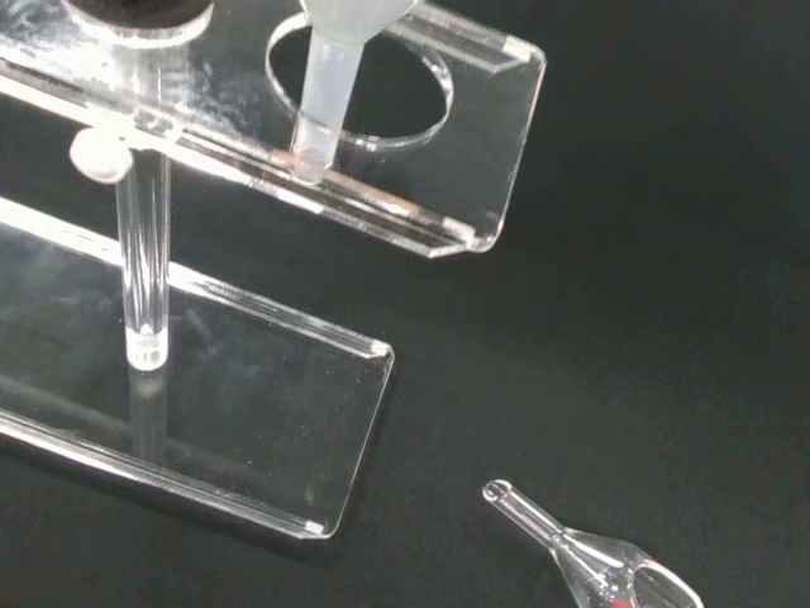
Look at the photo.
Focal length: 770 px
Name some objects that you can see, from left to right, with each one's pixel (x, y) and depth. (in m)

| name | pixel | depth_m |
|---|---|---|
| clear glass tube | [143, 198] | 0.235 |
| clear acrylic rack | [261, 411] | 0.332 |

